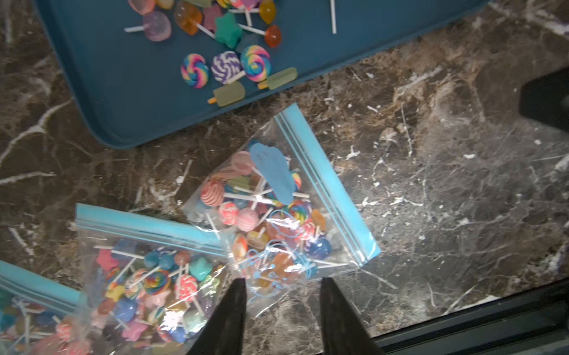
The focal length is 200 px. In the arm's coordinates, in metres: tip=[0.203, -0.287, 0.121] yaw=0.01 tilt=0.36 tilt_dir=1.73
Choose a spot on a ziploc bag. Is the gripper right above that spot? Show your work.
Ziploc bag: pixel (275, 205)
Spot straight below the gripper: (287, 225)
Offset right in the picture ≈ -0.010 m
Offset up in the picture ≈ 0.018 m
Picture right, in the arm's axes = (cos(yaw), sin(yaw)) = (cos(0.01), sin(0.01)) = (1.000, 0.010)
Picture up, in the arm's axes = (-sin(yaw), cos(yaw)) = (-0.010, 1.000)
Move = offset right × picture right + offset up × picture up = -0.010 × (1.000, 0.010) + 0.018 × (-0.010, 1.000) = (-0.010, 0.018) m
New position = tip + move = (0.203, -0.287) + (-0.010, 0.018) = (0.193, -0.269) m
Length of the move = √((-0.010)² + 0.018²) = 0.021 m
Lined up (within 0.02 m)? 0.021 ≥ 0.02, so no
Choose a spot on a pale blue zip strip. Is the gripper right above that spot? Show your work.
Pale blue zip strip: pixel (291, 117)
Spot straight below the gripper: (287, 225)
Offset right in the picture ≈ 0.004 m
Offset up in the picture ≈ 0.092 m
Picture right, in the arm's axes = (cos(yaw), sin(yaw)) = (cos(0.01), sin(0.01)) = (1.000, 0.010)
Picture up, in the arm's axes = (-sin(yaw), cos(yaw)) = (-0.010, 1.000)
Move = offset right × picture right + offset up × picture up = 0.004 × (1.000, 0.010) + 0.092 × (-0.010, 1.000) = (0.003, 0.092) m
New position = tip + move = (0.203, -0.287) + (0.003, 0.092) = (0.206, -0.195) m
Length of the move = √(0.003² + 0.092²) = 0.092 m
Lined up (within 0.02 m)? 0.092 ≥ 0.02, so no
